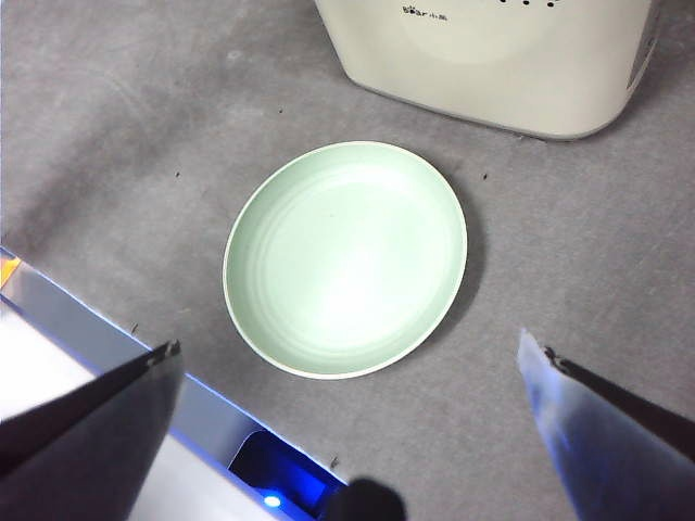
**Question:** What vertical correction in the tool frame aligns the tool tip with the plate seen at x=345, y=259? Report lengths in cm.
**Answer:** 7 centimetres down

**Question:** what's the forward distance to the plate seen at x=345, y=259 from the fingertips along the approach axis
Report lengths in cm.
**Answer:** 25 centimetres

